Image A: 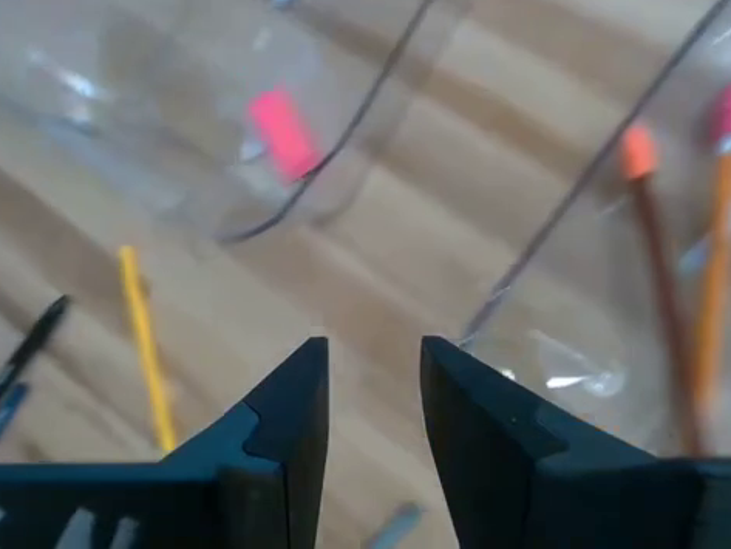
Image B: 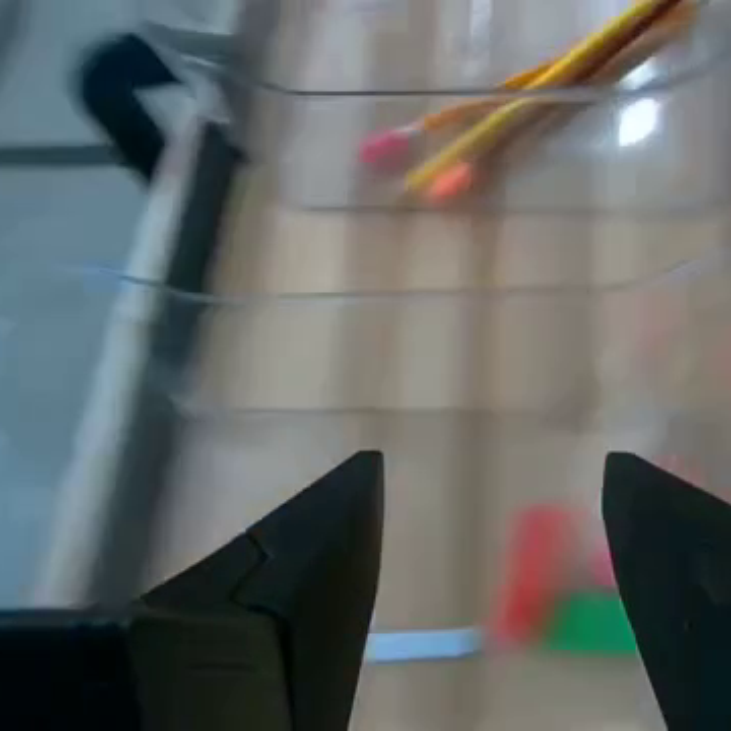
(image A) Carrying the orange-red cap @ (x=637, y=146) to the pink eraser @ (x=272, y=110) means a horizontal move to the left in the frame.
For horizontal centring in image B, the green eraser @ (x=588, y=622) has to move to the left.
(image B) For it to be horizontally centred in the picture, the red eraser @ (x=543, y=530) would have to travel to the left.
